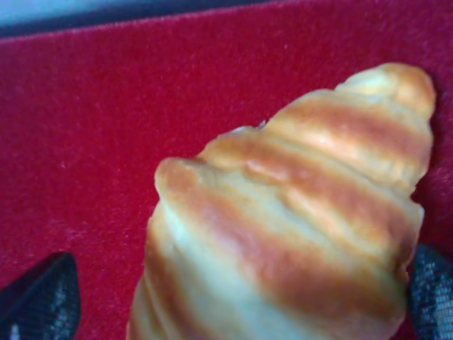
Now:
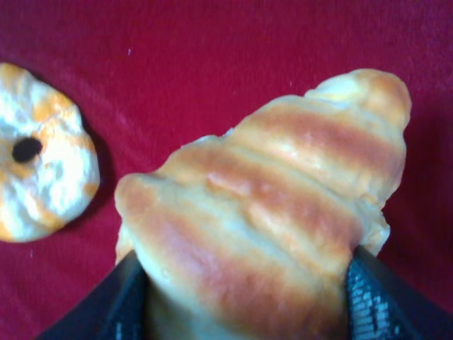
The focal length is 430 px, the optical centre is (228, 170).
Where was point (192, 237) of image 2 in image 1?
moved
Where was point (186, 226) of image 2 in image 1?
moved
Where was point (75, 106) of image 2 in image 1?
out of view
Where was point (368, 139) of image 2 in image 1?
moved
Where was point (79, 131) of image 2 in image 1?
out of view
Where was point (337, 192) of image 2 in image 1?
moved
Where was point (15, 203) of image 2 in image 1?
out of view
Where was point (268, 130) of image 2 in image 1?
moved
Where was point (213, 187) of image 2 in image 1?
moved
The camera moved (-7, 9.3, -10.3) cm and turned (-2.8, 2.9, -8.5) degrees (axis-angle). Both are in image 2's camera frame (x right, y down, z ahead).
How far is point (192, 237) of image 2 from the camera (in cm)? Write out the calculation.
In image 1: it moved, so can't triangulate
Depth ≈ 9.1 cm
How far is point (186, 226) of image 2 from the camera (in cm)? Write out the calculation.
In image 1: it moved, so can't triangulate
Depth ≈ 9.3 cm
